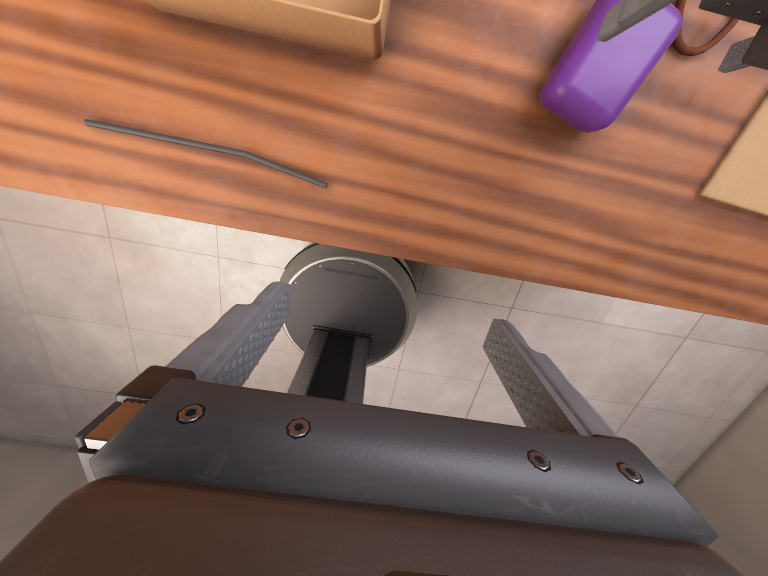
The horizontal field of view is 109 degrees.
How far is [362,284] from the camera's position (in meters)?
0.966

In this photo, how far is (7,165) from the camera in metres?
0.374

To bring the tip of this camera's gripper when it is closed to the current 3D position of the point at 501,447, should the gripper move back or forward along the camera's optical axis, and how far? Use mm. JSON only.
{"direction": "back", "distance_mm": 93}

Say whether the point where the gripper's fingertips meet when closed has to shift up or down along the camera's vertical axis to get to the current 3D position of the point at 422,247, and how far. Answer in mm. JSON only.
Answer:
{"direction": "up", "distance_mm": 78}

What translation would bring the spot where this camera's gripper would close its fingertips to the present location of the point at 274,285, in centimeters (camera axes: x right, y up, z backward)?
(-5.9, 1.7, 1.5)

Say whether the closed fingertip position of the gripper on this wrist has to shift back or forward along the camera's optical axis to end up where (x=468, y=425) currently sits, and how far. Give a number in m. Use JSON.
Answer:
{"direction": "back", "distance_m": 0.089}

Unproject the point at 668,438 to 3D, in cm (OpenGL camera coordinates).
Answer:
(168.3, -89.1, -161.7)

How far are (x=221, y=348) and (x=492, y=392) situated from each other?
64.31 inches

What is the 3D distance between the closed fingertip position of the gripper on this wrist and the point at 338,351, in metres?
0.820

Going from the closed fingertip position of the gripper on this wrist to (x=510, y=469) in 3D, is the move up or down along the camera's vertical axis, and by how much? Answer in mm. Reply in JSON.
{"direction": "down", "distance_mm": 20}

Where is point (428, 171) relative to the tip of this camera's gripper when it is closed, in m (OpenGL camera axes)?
(0.057, 0.176, -0.223)

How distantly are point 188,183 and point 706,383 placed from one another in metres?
2.352

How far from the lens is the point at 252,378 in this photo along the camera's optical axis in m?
1.458

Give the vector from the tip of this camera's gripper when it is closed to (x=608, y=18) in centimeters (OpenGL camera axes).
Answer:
(18.4, 24.2, -7.7)

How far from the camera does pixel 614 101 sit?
0.300 metres

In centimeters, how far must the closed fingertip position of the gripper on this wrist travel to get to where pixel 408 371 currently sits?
135.5

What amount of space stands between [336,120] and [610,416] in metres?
2.035

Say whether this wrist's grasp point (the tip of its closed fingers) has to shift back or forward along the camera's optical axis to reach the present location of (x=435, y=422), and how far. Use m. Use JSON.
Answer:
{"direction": "back", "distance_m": 0.090}

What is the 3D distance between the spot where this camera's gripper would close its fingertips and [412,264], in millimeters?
1064

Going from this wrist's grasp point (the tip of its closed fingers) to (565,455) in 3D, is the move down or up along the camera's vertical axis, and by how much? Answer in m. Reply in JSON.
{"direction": "down", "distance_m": 0.021}
